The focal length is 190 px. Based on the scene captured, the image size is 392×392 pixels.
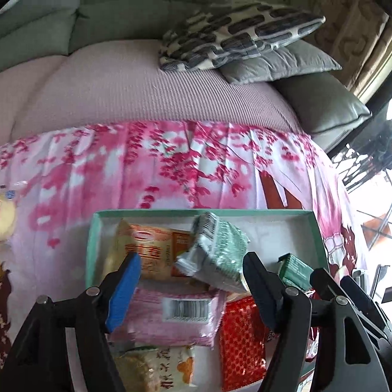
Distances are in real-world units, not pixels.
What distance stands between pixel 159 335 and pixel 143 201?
143 mm

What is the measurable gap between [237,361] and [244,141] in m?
0.32

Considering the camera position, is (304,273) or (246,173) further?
(246,173)

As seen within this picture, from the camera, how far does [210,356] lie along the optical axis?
0.14 meters

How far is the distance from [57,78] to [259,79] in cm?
51.6

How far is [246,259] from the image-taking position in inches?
4.29

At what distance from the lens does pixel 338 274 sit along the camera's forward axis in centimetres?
22.6

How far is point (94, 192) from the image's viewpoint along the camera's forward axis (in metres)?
0.20

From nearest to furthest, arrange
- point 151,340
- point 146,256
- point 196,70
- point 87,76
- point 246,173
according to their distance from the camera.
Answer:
1. point 151,340
2. point 146,256
3. point 246,173
4. point 87,76
5. point 196,70

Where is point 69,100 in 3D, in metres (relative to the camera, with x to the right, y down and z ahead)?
(-0.239, -0.189, 0.261)

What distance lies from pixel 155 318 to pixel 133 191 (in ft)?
0.47

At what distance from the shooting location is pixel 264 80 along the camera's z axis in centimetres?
41.3

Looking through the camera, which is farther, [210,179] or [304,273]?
[210,179]

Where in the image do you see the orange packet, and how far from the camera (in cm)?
(155, 250), 15.2 cm

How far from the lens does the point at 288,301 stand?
0.07 meters

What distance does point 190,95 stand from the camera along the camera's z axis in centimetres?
33.0

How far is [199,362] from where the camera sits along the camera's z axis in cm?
13.4

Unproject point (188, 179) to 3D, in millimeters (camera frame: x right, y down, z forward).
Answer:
(-9, -22, 238)

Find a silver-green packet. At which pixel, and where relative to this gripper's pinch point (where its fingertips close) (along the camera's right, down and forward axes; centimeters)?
(215, 250), offset (2.0, 0.0, 1.2)
